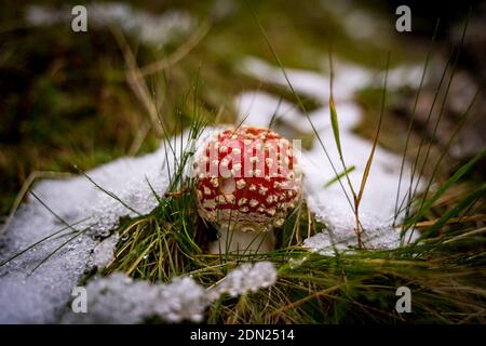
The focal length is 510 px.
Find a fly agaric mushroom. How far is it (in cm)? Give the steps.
Location: (246, 187)
Edge pixels: (240, 250), (252, 127)
Apparent span = √((252 - 240)² + (250 - 127)²) = 124 px
Real span ≈ 6.7 cm
Depth = focal length · real span / apparent span = 510 · 6.7 / 124 = 27.6 cm
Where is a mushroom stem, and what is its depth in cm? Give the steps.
Location: (243, 241)
Edge pixels: (211, 244), (274, 240)
Apparent span = √((274 - 211)² + (244 - 240)²) = 63 px
Real span ≈ 3.8 cm
Depth = focal length · real span / apparent span = 510 · 3.8 / 63 = 30.8 cm
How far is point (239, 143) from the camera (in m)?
0.272
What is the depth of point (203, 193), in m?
0.277
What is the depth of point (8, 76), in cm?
40.4
